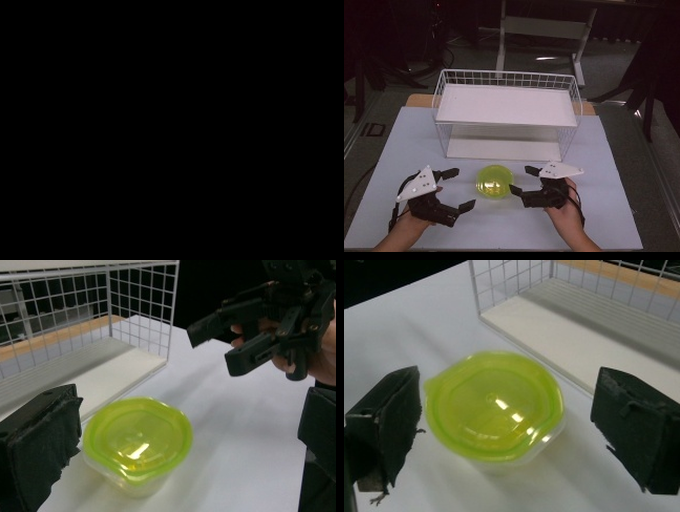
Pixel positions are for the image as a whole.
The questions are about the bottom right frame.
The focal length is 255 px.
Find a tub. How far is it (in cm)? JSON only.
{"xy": [495, 403], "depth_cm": 21.0}
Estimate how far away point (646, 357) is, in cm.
27.1
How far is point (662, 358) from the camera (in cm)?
26.7
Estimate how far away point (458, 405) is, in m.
0.207
